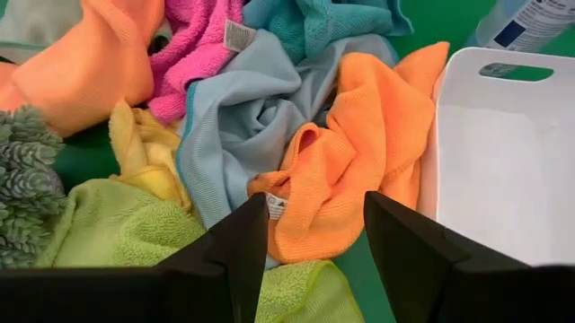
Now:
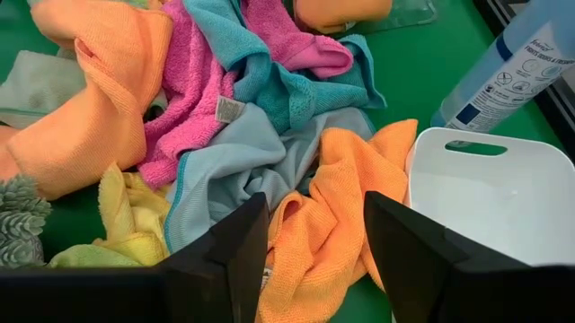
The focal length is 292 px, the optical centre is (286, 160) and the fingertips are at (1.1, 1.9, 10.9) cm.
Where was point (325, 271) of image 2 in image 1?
[343, 202]
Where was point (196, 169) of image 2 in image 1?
[205, 98]
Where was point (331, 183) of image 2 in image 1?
[351, 111]
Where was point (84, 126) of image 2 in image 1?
[86, 57]
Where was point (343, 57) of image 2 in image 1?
out of view
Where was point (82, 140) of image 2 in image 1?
[85, 72]
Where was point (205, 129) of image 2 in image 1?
[213, 57]
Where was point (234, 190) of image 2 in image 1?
[247, 120]
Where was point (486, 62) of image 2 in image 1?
out of view
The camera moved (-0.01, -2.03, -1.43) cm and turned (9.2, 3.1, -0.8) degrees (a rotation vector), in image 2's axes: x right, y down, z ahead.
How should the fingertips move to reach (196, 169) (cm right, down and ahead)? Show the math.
Same point in image 1: (205, 98)
Lens distortion: small
Without the rotation = (205, 98) rotated by (-9.2, -3.1, 0.8) degrees = (190, 144)
Parallax in y = 144 - 169 = -25 px
Pixels from centre = 144 - 160 = -16 px
Depth = (focal length · move down - pixels from centre · move ahead) / parallax = (292 · (-2.03) - (-16) · (-1.43)) / (-25) = (-592.76 - 22.88) / (-25) = -615.64 / (-25) = 24.6 cm
Right of the camera = (x - centre x) · depth / focal length = (196 - 286) · 24.6 / 292 = -7.6 cm
Down from the camera = (y - centre y) · depth / focal length = (169 - 160) · 24.6 / 292 = 0.8 cm
Offset = (right, down, depth) - fingertips = (-7.6, 0.8, 24.6) - (1.1, 1.9, 10.9) = (-8.7, -1.1, 13.7) cm
Between the fingers? no
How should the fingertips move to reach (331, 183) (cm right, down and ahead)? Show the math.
Same point in image 1: (351, 111)
Lens distortion: small
Without the rotation = (351, 111) rotated by (-9.2, -3.1, 0.8) degrees = (334, 159)
Parallax in y = 159 - 183 = -24 px
Pixels from centre = 159 - 160 = -1 px
Depth = (focal length · move down - pixels from centre · move ahead) / parallax = (292 · (-2.03) - (-1) · (-1.43)) / (-24) = (-592.76 - 1.43) / (-24) = -594.19 / (-24) = 24.8 cm
Right of the camera = (x - centre x) · depth / focal length = (331 - 286) · 24.8 / 292 = 3.8 cm
Down from the camera = (y - centre y) · depth / focal length = (183 - 160) · 24.8 / 292 = 2.0 cm
Offset = (right, down, depth) - fingertips = (3.8, 2.0, 24.8) - (1.1, 1.9, 10.9) = (2.7, 0.1, 13.9) cm
Between the fingers? no
